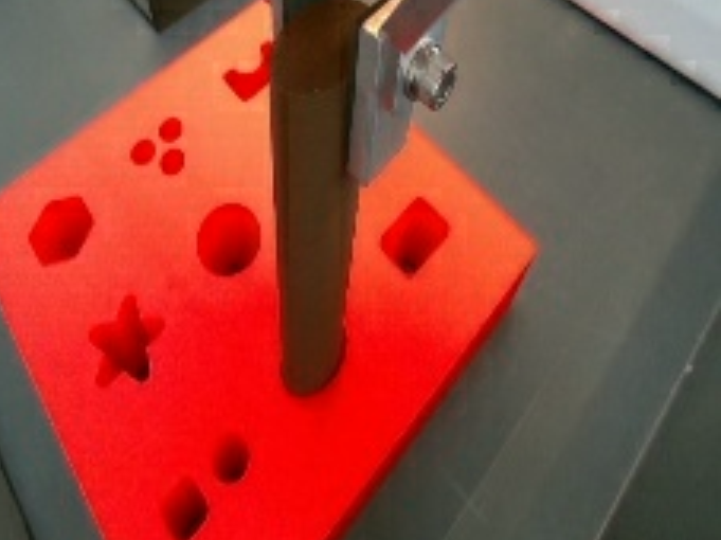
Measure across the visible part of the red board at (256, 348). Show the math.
Real span ≈ 23.2 cm
Endpoints: (58, 150), (383, 476)
Span in the image = sqrt((383 - 58)^2 + (476 - 150)^2) = 460 px
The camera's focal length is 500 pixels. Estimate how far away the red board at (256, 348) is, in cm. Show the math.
Distance = focal length * real span / span in the image = 500 * 23.2 / 460 = 25.2 cm
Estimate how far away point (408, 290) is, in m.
0.255
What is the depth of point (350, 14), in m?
0.130
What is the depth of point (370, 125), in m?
0.120
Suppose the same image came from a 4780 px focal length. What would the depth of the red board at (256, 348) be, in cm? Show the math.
Distance = focal length * real span / span in the image = 4780 * 23.2 / 460 = 241.1 cm
